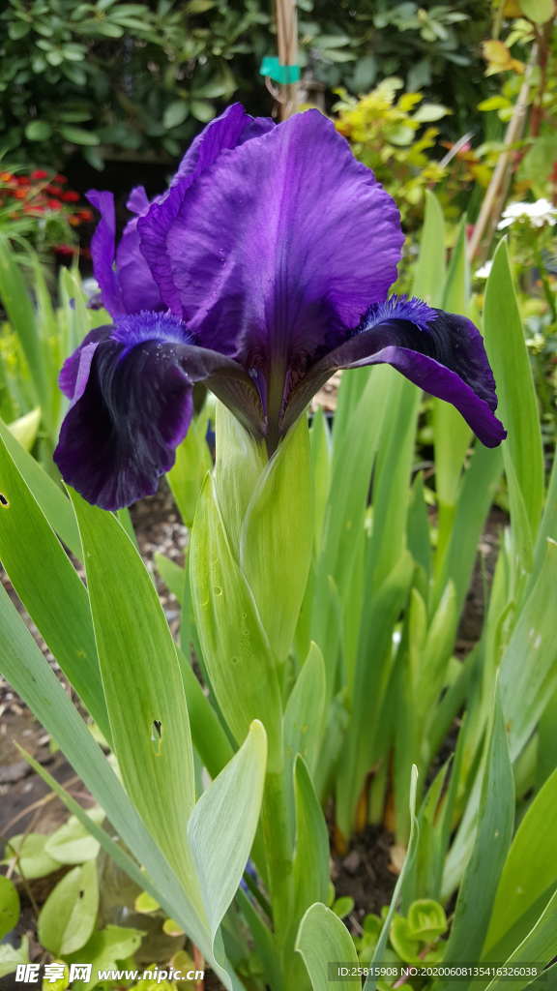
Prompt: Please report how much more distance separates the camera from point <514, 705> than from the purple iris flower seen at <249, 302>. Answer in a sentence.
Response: Point <514, 705> sits deeper in the scene than the purple iris flower seen at <249, 302>, by 40 mm.

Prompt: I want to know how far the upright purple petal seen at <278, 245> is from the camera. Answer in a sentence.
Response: The z-distance from the camera to the upright purple petal seen at <278, 245> is 178 mm.

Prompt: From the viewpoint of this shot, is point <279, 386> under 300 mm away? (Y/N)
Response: Y

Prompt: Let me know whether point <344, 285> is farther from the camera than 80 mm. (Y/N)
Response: Y

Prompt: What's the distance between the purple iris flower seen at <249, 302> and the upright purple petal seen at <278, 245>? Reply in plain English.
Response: Straight-line distance, the purple iris flower seen at <249, 302> to the upright purple petal seen at <278, 245>: 12 mm.

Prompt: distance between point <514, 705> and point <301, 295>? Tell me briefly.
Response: From point <514, 705> to point <301, 295> it is 110 mm.

